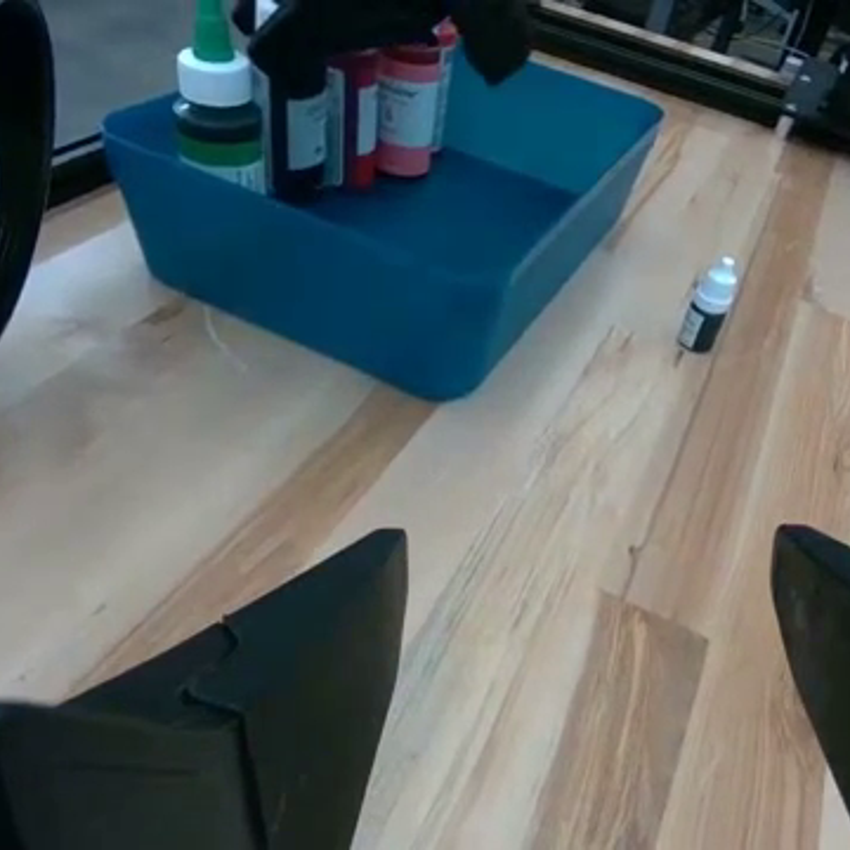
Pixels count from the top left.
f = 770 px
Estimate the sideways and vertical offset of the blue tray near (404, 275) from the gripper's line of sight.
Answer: 5.6cm to the left and 1.3cm up
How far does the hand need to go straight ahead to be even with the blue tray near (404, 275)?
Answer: 19.1cm
